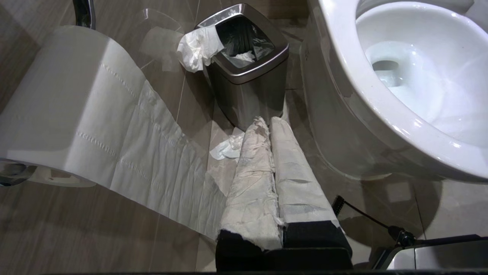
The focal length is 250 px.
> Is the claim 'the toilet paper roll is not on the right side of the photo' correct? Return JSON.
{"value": "yes"}
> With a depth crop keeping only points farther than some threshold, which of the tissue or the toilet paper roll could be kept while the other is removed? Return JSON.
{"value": "the tissue"}
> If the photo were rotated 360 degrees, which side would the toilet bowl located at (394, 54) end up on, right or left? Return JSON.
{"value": "right"}
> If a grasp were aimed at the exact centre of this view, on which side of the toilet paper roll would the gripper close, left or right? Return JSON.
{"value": "right"}
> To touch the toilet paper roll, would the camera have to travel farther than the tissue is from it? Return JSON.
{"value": "no"}
